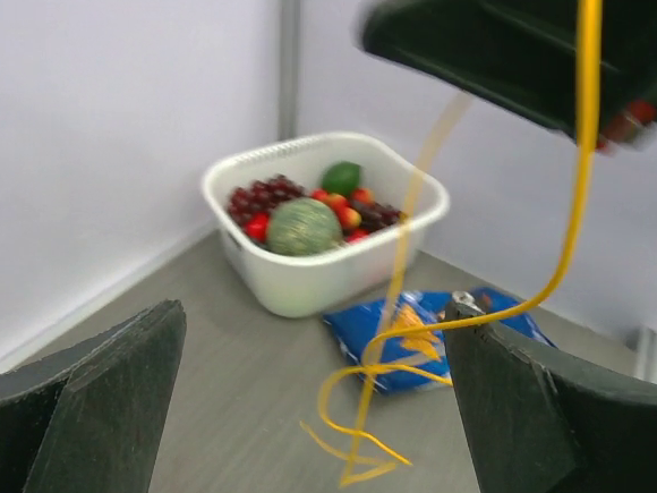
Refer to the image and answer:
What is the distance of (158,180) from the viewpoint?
0.71 m

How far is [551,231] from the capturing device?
72.2 cm

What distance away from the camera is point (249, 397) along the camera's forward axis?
0.57 meters

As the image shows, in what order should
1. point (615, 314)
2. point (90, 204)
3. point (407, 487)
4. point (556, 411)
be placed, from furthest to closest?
1. point (615, 314)
2. point (90, 204)
3. point (407, 487)
4. point (556, 411)

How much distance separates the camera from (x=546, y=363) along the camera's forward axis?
0.301 ft

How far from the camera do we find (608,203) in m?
0.65

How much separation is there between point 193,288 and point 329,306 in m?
0.22

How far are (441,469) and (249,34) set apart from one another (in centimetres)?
70.9

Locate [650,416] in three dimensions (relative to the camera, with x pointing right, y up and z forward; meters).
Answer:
(0.043, -0.023, 0.058)

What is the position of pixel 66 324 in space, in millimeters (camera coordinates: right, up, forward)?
(-382, -114, 636)

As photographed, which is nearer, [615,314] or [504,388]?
[504,388]

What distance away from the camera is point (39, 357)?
0.59 metres

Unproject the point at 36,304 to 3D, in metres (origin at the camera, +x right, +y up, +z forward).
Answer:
(-0.409, -0.081, 0.612)

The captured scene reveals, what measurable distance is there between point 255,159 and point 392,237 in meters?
0.28

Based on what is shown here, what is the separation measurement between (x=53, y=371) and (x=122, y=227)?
2.162 feet

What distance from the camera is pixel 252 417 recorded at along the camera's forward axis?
54.9 cm

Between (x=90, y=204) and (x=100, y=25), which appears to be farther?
(x=90, y=204)

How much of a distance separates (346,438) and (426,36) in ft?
1.64

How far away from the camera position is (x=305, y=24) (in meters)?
0.79

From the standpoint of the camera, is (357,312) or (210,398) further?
(357,312)

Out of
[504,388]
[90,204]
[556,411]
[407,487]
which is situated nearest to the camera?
[556,411]

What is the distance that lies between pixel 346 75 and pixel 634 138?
70.0 centimetres

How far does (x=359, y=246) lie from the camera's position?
59.0 cm
